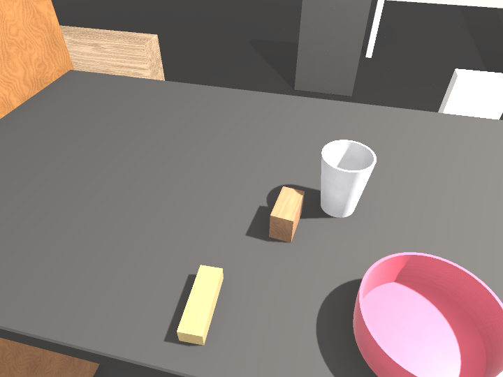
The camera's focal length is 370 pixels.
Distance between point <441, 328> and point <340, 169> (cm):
19.4
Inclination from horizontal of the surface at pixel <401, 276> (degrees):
83
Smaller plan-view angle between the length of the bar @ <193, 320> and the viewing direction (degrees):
10
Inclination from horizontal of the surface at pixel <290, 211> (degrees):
0
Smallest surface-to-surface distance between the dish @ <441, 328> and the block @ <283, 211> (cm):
10.0
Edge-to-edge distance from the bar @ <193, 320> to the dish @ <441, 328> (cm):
14.2
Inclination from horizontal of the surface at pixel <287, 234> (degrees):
90
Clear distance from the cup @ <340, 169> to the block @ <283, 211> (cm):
2.5
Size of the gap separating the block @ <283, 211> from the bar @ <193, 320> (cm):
8.2
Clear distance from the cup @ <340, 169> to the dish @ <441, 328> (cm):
9.6
